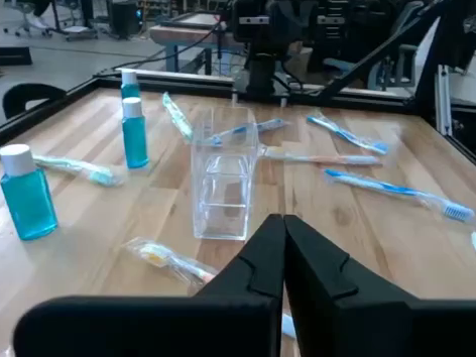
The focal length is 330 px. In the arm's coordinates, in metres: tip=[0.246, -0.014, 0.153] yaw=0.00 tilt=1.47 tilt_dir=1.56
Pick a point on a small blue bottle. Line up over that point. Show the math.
Small blue bottle: pixel (23, 182)
Where the gripper would land: below the picture
Gap right in the picture ≈ -0.208 m
Gap up in the picture ≈ 0.167 m
Picture right, in the arm's axes = (cos(yaw), sin(yaw)) = (cos(0.00), sin(0.00)) = (1.000, 0.000)
Picture up, in the arm's axes = (-sin(yaw), cos(yaw)) = (0.000, 1.000)
Move = gap right * picture right + gap up * picture up = -0.208 * (1.000, 0.000) + 0.167 * (0.000, 1.000) = (-0.208, 0.167) m
Target = tip + move = (0.246, -0.014) + (-0.208, 0.167) = (0.038, 0.153) m
Length of the move = sqrt((-0.208)^2 + 0.167^2) = 0.267 m
Lined up to begin with (within 0.02 m)? 0.267 >= 0.02, so no
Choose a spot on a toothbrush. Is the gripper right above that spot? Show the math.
Toothbrush: pixel (456, 211)
Where the gripper would land: below the picture
Gap right in the picture ≈ 0.246 m
Gap up in the picture ≈ 0.244 m
Picture right, in the arm's axes = (cos(yaw), sin(yaw)) = (cos(0.00), sin(0.00)) = (1.000, 0.000)
Picture up, in the arm's axes = (-sin(yaw), cos(yaw)) = (0.000, 1.000)
Move = gap right * picture right + gap up * picture up = 0.246 * (1.000, 0.000) + 0.244 * (0.000, 1.000) = (0.246, 0.244) m
Target = tip + move = (0.246, -0.014) + (0.246, 0.244) = (0.492, 0.230) m
Length of the move = sqrt(0.246^2 + 0.244^2) = 0.346 m
Lined up (within 0.02 m)? 0.346 >= 0.02, so no
